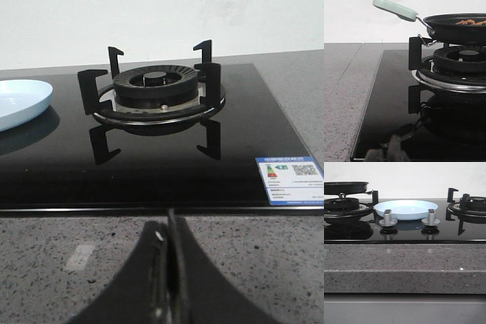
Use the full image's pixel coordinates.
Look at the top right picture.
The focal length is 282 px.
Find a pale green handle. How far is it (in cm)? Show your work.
Position in the image: (395, 8)
Edges: (372, 1), (417, 18)
Apparent size = sqrt((417 - 372)^2 + (18 - 1)^2) = 48 px
Actual size: about 6.5 cm
Depth = focal length * actual size / apparent size = 282 * 6.5 / 48 = 38.2 cm
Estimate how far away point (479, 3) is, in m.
0.671
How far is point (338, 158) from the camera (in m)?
0.263
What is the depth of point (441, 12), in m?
0.685
